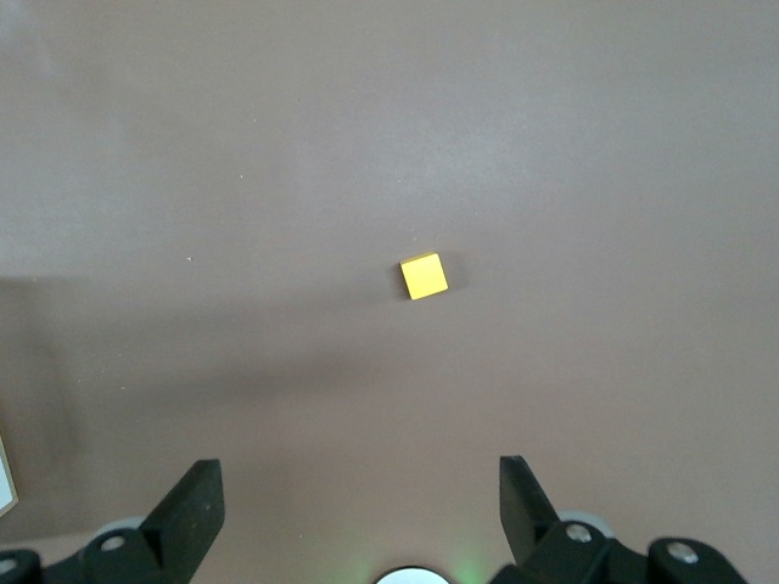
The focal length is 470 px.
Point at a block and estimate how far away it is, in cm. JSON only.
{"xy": [425, 275], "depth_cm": 61.9}
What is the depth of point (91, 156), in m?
0.626
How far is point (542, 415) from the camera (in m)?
0.695
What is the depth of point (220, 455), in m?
0.697
